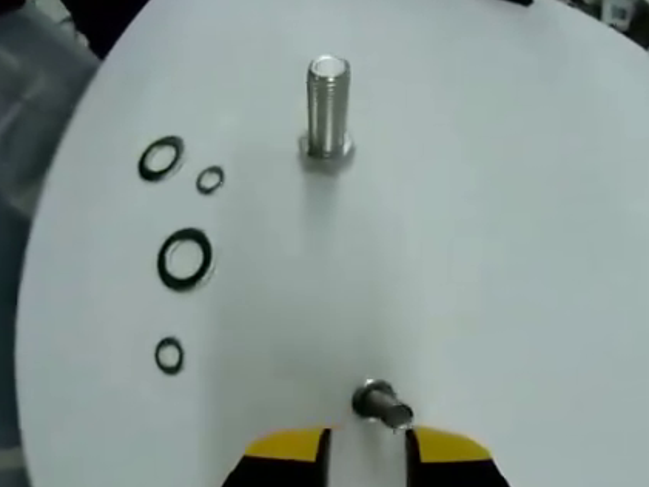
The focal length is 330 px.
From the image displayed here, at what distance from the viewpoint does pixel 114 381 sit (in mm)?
141

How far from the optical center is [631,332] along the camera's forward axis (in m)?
0.145

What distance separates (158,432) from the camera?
0.132 meters

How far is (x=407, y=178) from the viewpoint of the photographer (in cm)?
18.3

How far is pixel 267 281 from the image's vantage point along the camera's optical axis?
0.161 metres

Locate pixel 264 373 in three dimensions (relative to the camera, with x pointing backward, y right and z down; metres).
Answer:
(-0.144, -0.029, 0.061)

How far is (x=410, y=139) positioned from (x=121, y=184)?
190 millimetres

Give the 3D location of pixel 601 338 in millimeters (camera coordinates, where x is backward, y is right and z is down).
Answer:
(-145, 175, 54)

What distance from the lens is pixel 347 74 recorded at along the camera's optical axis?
0.128 m

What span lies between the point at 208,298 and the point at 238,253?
0.090ft

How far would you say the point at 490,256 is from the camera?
165 millimetres

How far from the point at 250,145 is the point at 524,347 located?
19.7 cm

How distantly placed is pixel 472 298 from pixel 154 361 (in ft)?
0.557

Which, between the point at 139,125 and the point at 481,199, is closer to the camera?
the point at 481,199

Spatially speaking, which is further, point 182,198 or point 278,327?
point 182,198

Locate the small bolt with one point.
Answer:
(379, 404)

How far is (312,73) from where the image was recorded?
129 mm

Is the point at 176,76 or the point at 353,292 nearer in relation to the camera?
the point at 353,292
